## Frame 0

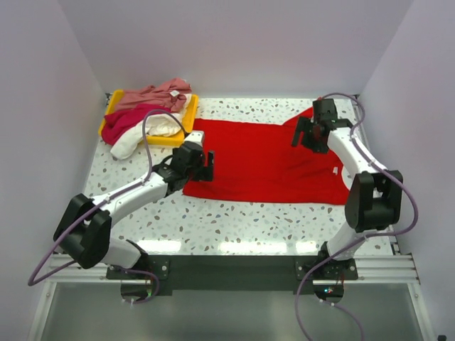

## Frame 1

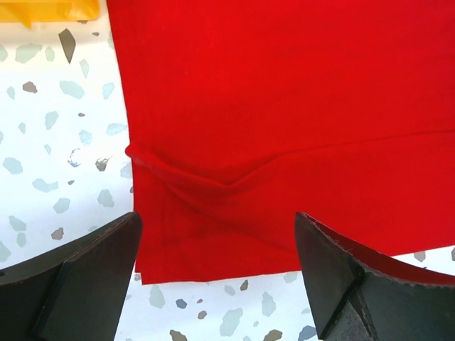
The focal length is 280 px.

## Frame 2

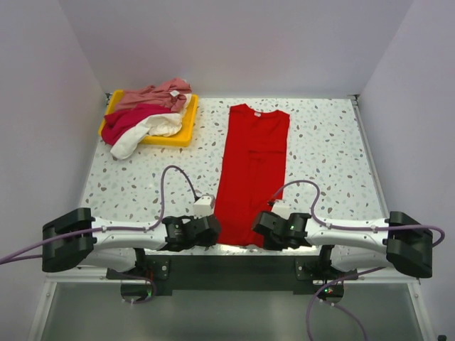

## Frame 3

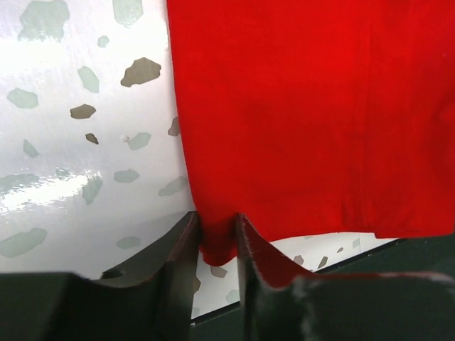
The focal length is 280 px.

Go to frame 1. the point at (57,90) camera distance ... 22 centimetres
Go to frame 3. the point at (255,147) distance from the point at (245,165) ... 1 centimetre
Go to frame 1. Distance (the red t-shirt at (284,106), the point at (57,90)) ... 19 centimetres
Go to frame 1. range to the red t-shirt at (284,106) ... 24 centimetres
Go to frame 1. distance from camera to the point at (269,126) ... 24 centimetres
